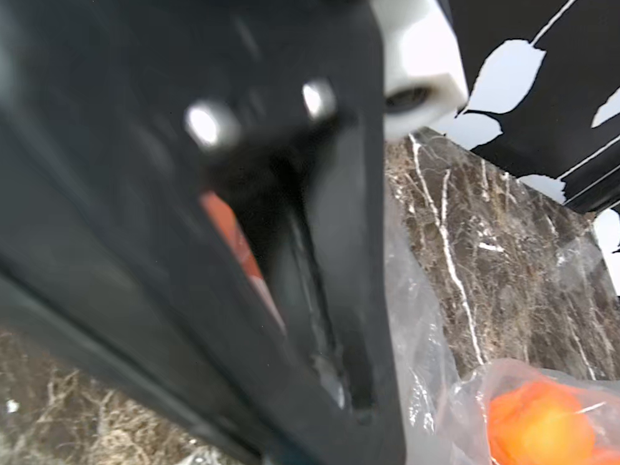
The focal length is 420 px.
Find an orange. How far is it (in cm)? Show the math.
Position in the image: (537, 424)
Edges: (492, 456), (583, 413)
Apparent size = sqrt((583 - 492)**2 + (456 - 413)**2) = 101 px
Actual size ~ 6.8 cm
Depth = focal length * actual size / apparent size = 420 * 6.8 / 101 = 28.3 cm
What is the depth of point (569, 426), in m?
0.280
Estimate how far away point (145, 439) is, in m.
0.203
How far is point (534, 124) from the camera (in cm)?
55.1
